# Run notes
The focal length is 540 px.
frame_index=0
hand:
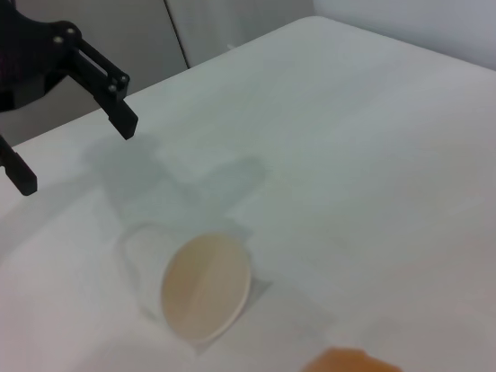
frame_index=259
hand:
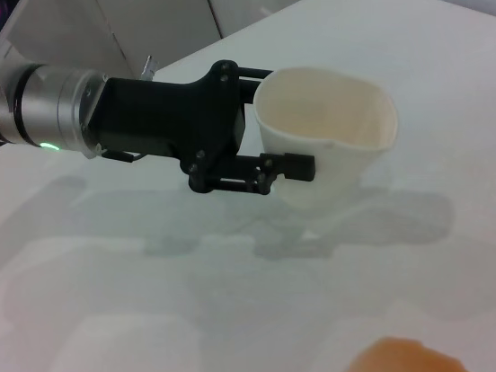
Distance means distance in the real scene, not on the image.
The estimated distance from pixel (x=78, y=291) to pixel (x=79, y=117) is 170 mm.
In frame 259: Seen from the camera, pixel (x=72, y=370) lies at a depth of 368 mm.
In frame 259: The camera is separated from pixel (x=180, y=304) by 385 mm.
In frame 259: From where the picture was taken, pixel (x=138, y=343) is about 369 mm away.
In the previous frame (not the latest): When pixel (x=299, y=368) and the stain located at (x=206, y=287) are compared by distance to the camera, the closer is pixel (x=299, y=368).
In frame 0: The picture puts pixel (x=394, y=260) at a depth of 381 mm.
